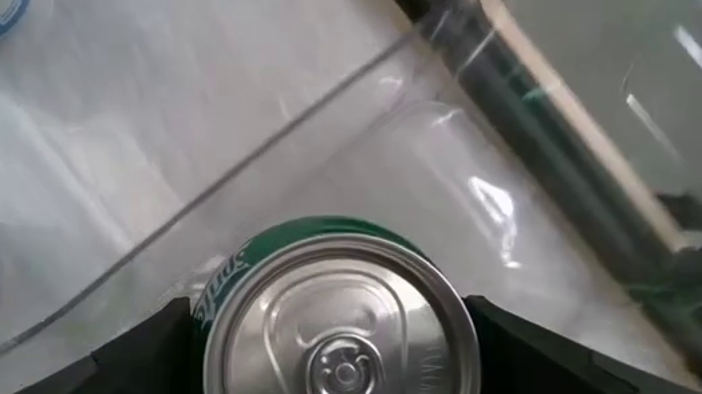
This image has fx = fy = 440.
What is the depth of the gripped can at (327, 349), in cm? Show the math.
Real span ~ 5.3 cm
Edge pixels: (205, 352), (478, 346)
Span in pixels = sqrt((478 - 205)**2 + (352 - 346)**2) = 273 px
Distance from the camera = focal length * real span / span in pixels = 440 * 5.3 / 273 = 8.5 cm
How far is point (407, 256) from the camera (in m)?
0.085
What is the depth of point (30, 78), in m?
0.211
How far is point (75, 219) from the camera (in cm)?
21.2
